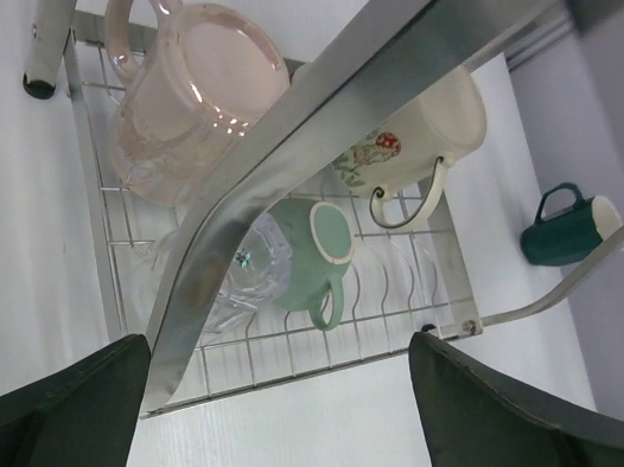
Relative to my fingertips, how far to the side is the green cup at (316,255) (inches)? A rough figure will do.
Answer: Right: 1 inch
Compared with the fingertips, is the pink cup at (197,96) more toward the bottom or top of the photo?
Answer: Top
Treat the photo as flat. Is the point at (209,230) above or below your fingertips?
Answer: Above
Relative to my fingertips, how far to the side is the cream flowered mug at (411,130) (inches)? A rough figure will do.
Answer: Right: 4 inches
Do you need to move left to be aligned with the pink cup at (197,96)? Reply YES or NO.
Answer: YES
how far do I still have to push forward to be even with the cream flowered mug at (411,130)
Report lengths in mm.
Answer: 262 millimeters
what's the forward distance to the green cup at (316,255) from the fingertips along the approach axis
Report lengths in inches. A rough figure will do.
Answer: 6 inches
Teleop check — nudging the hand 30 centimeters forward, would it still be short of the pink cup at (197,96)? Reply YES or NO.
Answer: NO
